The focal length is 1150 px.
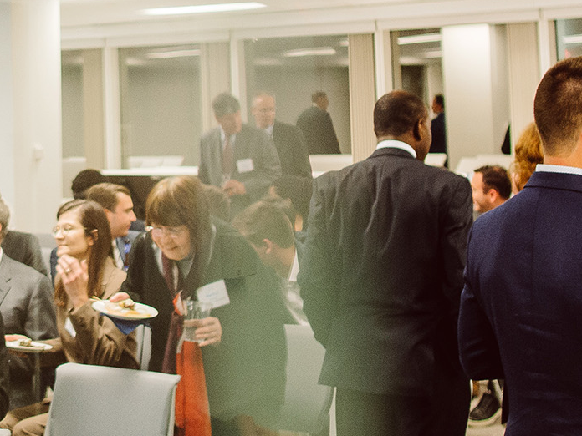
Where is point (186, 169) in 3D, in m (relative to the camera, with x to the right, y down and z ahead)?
(-0.38, -0.17, 4.18)

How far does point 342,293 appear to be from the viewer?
3653 mm

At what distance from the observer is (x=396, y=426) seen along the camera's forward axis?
3558 millimetres

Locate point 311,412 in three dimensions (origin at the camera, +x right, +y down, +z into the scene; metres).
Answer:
(0.06, 0.69, 4.18)

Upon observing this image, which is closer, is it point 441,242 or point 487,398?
point 441,242

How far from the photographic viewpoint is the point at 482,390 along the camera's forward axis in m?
6.38

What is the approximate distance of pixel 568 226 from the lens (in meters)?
2.35

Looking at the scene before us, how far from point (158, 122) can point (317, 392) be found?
2.09 metres

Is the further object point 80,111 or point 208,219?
point 80,111

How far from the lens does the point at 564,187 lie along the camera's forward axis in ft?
7.82

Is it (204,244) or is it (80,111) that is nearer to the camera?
(204,244)

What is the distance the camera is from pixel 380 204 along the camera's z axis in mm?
3584

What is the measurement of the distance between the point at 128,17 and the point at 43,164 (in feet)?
7.17

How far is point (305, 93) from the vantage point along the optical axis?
5.05 m

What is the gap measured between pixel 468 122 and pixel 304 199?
7717 mm

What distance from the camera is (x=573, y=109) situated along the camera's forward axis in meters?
2.43

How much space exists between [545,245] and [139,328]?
1.69 metres

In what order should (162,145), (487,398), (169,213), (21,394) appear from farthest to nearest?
(487,398) > (162,145) > (169,213) > (21,394)

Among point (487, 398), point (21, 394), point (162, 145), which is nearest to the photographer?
point (21, 394)

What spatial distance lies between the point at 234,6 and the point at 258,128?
1.43m

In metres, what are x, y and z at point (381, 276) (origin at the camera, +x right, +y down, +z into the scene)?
(0.26, 0.18, 3.60)

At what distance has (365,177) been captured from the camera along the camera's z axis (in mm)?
3653

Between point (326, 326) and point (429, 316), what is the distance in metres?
0.33
